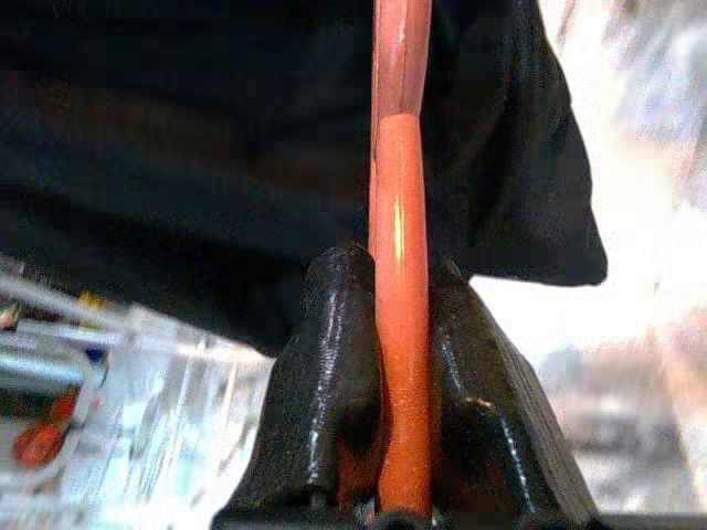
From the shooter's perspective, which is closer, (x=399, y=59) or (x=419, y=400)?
(x=419, y=400)

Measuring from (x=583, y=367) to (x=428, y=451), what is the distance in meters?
0.80

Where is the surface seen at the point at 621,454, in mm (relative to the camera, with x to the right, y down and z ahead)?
(405, 298, 677)

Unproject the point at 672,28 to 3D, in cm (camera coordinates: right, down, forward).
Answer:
(60.2, -43.6, 85.2)

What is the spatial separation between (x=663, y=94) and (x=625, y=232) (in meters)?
0.27

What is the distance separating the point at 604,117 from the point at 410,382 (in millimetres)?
989

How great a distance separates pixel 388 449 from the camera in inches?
2.41

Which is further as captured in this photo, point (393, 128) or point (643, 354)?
point (643, 354)

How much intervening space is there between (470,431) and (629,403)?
2.572ft

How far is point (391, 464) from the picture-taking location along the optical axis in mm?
61

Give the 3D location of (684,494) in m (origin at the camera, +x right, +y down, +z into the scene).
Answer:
(0.453, 0.325, 0.617)

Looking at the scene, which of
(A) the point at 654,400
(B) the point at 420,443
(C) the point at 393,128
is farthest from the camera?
(A) the point at 654,400

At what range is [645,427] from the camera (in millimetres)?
668

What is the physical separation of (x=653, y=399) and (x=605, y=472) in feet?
0.43

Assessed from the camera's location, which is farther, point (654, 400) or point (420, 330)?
point (654, 400)

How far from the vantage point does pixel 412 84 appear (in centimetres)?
9.0

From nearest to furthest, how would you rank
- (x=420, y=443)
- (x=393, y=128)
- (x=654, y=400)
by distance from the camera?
(x=420, y=443), (x=393, y=128), (x=654, y=400)

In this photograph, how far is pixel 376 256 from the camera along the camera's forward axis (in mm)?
74

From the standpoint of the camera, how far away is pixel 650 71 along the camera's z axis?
850 mm

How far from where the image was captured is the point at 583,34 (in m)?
0.97

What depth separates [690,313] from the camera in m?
0.68

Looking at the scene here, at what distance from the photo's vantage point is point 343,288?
0.07m
